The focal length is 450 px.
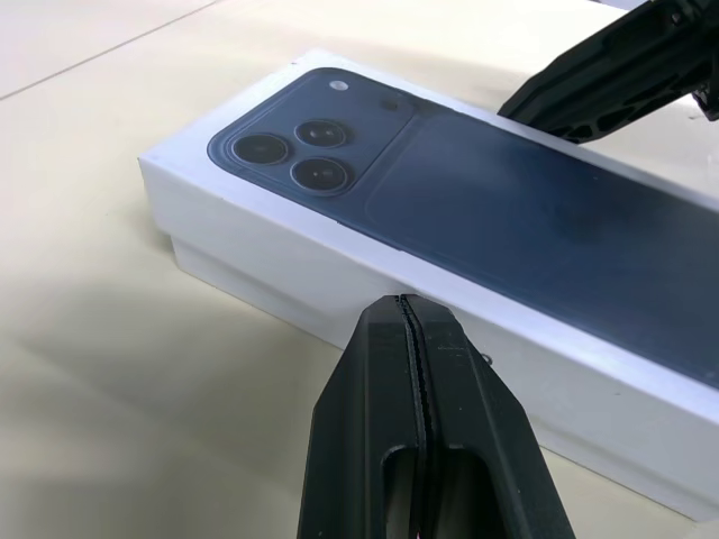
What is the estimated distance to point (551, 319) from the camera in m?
0.09

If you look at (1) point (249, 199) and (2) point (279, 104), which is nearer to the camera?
(1) point (249, 199)

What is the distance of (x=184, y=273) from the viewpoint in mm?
137

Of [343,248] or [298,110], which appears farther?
[298,110]

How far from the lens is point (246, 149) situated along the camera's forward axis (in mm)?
115

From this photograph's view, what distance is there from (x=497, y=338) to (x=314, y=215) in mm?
49

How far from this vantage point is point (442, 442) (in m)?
0.06

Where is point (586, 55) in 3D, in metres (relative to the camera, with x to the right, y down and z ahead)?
(0.078, -0.075, 0.151)

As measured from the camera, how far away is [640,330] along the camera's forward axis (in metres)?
0.09

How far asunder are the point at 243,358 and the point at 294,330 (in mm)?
17

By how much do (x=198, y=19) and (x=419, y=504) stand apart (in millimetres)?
285

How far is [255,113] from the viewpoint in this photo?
12.7 centimetres

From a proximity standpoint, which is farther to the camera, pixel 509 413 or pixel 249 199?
pixel 249 199

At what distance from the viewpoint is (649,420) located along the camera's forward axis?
0.296ft

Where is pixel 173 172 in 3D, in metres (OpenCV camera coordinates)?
(-0.045, -0.024, 0.107)

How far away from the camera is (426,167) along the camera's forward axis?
0.410 ft

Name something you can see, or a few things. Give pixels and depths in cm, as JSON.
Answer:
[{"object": "white box", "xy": [226, 279], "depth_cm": 12.9}]

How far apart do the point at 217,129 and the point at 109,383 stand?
0.07 m
